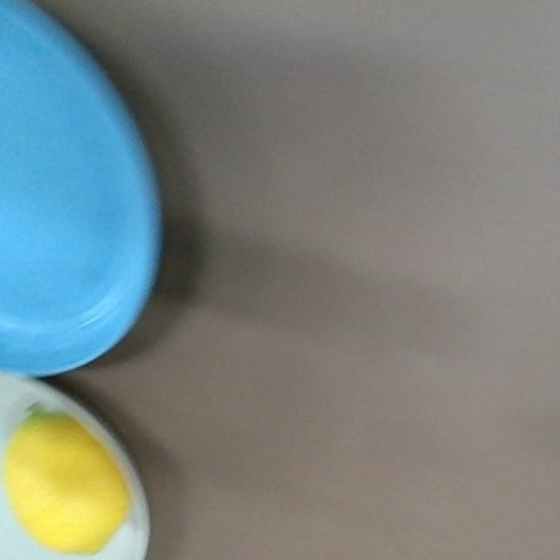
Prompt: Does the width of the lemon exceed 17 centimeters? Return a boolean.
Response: False

